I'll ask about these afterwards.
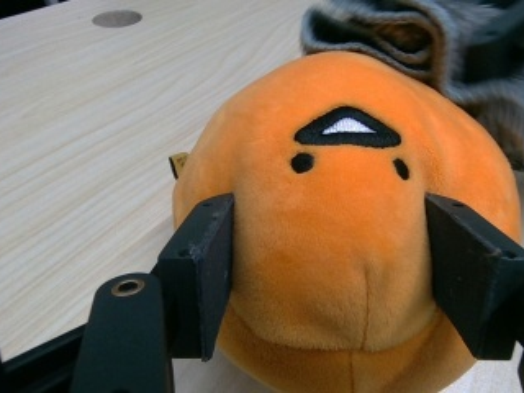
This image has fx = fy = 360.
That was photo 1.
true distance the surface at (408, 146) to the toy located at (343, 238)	3.1 cm
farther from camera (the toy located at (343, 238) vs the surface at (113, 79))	the surface at (113, 79)
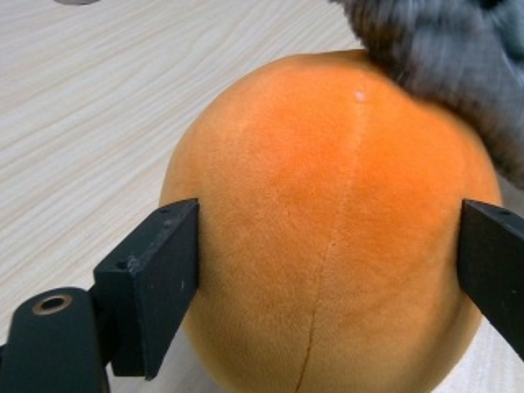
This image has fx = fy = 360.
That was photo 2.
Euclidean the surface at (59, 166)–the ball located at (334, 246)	19.8 cm
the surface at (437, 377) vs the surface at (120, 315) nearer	the surface at (120, 315)
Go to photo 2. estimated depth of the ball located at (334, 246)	7.9 cm
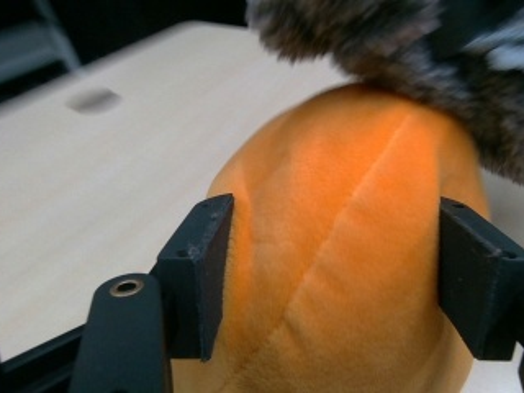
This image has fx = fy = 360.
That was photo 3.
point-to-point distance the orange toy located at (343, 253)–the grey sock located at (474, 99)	7.4 cm
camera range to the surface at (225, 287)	8.7 cm
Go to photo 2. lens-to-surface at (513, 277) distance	6.6 cm
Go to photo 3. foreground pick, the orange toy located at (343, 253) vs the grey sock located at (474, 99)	the orange toy
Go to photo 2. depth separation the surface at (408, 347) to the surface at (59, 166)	14.2 cm
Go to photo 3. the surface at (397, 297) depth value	7.9 cm
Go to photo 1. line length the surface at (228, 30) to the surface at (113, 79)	13.6 cm
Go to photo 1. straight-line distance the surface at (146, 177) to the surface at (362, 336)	17.9 cm
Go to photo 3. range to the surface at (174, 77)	44.1 cm
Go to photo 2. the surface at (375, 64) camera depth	9.6 cm
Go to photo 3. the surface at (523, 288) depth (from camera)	6.5 cm
